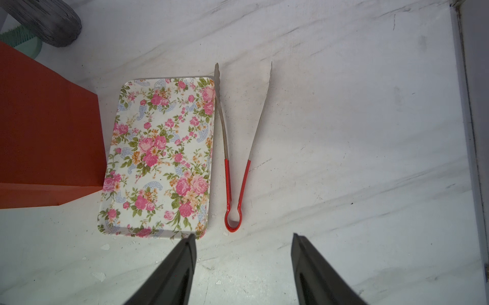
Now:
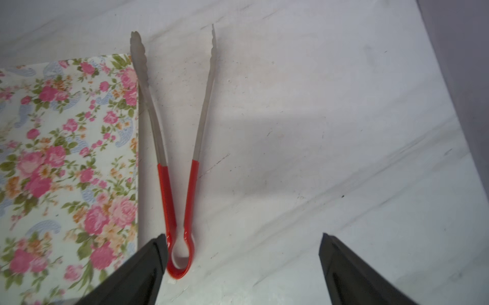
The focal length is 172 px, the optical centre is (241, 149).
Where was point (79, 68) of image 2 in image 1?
[176, 84]
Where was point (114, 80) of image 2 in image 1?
[197, 94]
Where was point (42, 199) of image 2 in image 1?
[152, 168]
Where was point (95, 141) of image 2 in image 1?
[184, 136]
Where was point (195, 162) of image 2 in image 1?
[249, 161]
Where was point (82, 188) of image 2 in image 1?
[175, 165]
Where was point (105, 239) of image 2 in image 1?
[188, 199]
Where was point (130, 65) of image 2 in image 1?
[209, 85]
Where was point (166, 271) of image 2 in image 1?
[224, 227]
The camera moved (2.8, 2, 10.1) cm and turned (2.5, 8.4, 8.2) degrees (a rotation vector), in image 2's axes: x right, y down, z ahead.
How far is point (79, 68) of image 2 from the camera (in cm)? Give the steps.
Match in image 1: (176, 84)
Lens distortion: small, but non-square pixels can throw off triangulation
Depth by eye ~ 25.3 cm
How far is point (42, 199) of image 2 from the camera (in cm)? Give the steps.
Match in image 1: (152, 168)
Lens distortion: small
Corrected for the turn = (152, 168) rotated by (-2.5, -8.4, -8.2) degrees = (121, 194)
Shift in x = 121 - 42 = 79 px
Pixels from centre = 121 - 241 = -120 px
Depth = (focal length * move right - pixels from centre * move ahead) / shift = (172 * 2.8 - (-120) * 10.1) / 79 = (481.6 - (-1212)) / 79 = 1693.6 / 79 = 21.4 cm
